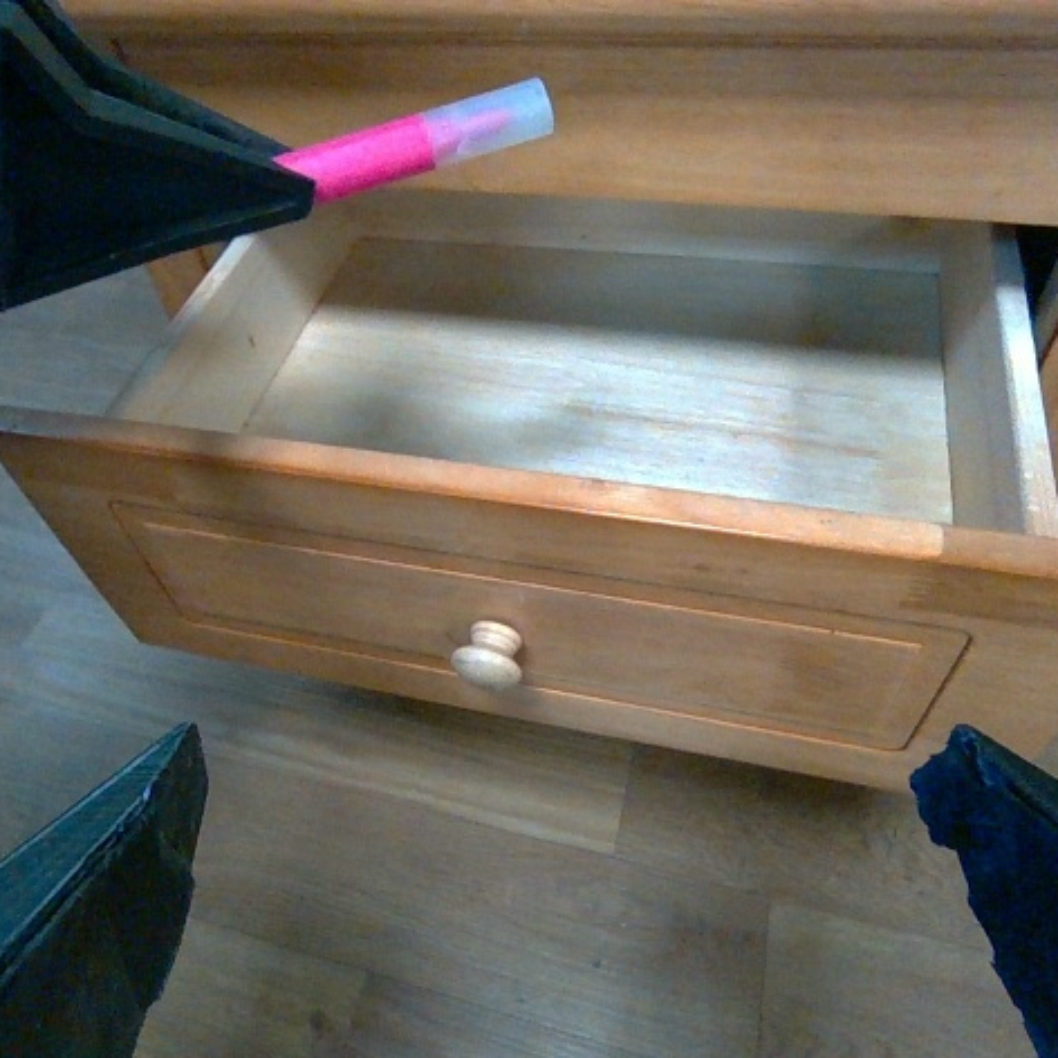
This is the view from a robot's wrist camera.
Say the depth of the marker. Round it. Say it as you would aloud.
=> twenty-four centimetres
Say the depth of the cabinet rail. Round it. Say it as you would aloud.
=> thirty-one centimetres
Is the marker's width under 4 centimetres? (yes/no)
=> yes
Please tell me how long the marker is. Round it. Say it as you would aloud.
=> seven centimetres
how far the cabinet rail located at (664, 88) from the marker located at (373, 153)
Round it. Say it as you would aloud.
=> thirteen centimetres
